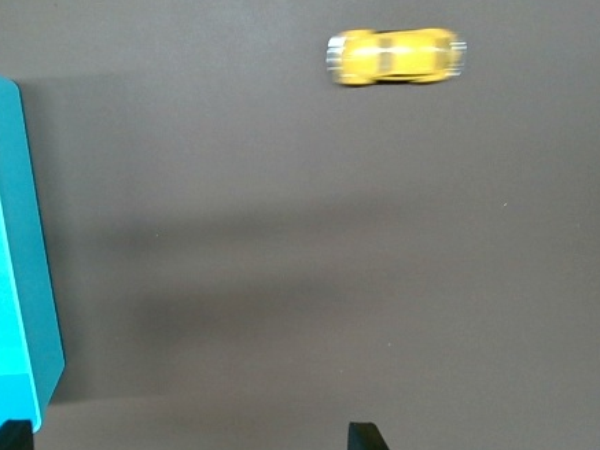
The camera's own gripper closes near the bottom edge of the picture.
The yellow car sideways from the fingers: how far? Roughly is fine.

Right: 137mm.

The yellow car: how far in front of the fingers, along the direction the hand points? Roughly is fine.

Around 343mm.

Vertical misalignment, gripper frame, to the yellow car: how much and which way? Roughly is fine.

Up: 196mm.

